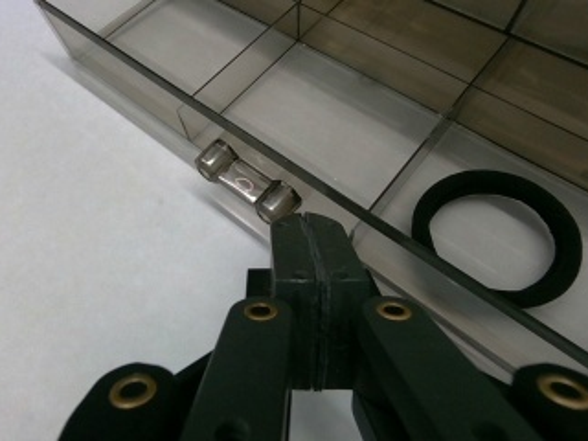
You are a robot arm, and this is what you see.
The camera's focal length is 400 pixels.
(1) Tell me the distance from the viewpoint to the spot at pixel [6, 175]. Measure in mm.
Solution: 142 millimeters.
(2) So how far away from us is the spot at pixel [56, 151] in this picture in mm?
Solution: 147 millimeters.
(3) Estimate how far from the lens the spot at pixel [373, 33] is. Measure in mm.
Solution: 147 millimeters.
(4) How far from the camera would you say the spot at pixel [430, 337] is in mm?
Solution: 63 millimeters.
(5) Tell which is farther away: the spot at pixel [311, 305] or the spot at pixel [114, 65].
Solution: The spot at pixel [114, 65].
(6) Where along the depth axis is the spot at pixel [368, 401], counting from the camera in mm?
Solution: 71 millimeters.
